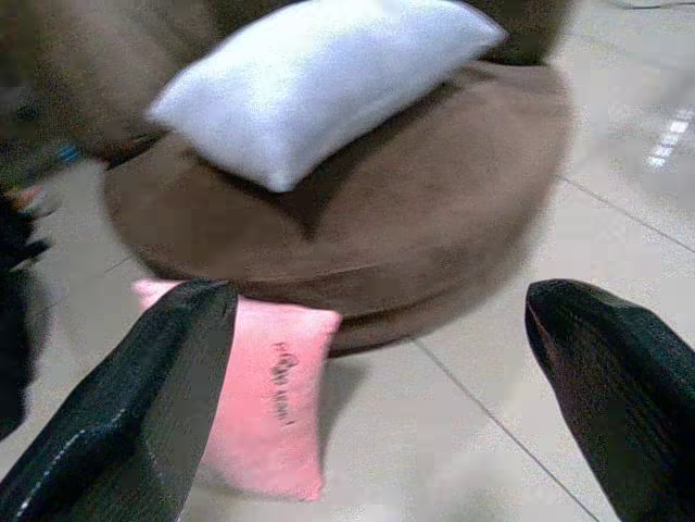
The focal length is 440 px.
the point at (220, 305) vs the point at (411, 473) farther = the point at (411, 473)
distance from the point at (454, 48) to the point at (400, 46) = 9.7 cm
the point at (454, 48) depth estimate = 59.1 cm
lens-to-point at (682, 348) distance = 6.5 cm
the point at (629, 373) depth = 6.7 cm
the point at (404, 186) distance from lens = 58.0 cm
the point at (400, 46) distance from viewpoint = 54.1 cm
